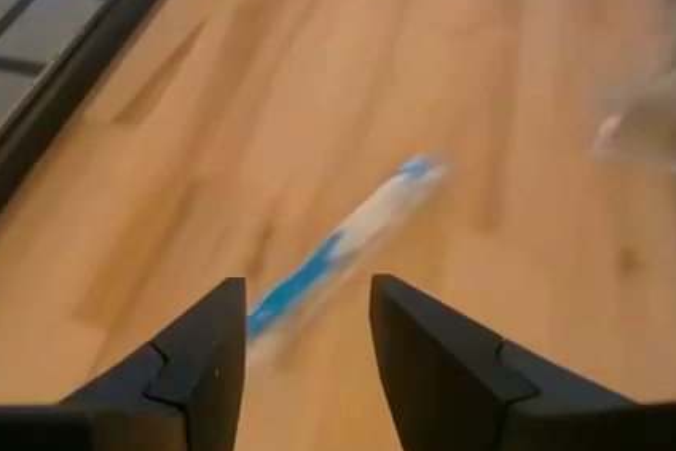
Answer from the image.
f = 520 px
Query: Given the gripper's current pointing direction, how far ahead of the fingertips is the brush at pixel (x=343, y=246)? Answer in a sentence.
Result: Along the gripper's pointing direction, the brush at pixel (x=343, y=246) lies ahead of the fingertips by 11.5 cm.
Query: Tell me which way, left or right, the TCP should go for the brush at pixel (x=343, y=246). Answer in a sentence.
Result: To reach the brush at pixel (x=343, y=246), the hand has to go right.
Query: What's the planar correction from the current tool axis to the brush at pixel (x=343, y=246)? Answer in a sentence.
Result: It's 2.4 cm right and 4.4 cm down in the gripper's frame.
